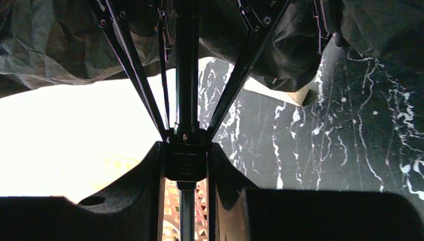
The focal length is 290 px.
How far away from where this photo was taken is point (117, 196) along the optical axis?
0.077m

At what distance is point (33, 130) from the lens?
652 mm

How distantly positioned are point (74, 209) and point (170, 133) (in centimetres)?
9.4

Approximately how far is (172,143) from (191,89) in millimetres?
27

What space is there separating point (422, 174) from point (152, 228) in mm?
298

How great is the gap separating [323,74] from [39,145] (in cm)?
62.3

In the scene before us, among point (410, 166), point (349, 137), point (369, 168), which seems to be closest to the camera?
point (410, 166)

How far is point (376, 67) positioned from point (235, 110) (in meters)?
0.283

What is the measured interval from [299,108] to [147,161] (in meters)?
0.373

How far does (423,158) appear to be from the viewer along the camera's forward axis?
0.952ft

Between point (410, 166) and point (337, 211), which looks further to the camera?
point (410, 166)

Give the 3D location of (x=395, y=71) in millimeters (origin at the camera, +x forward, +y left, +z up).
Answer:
(338, -216, 57)

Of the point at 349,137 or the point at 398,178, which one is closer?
the point at 398,178

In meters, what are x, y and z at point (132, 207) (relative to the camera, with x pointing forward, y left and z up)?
(0.068, 0.019, -0.021)

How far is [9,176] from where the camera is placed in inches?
23.68

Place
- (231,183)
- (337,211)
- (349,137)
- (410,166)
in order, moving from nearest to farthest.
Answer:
1. (337,211)
2. (231,183)
3. (410,166)
4. (349,137)

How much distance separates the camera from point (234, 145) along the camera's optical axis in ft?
1.836

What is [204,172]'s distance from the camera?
0.442ft

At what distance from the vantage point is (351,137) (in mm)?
362

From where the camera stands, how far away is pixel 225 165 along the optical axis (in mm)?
109

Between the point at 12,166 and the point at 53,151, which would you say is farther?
the point at 53,151

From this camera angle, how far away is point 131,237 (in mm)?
67

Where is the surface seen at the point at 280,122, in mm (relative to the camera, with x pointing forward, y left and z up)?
(474, -112, -3)
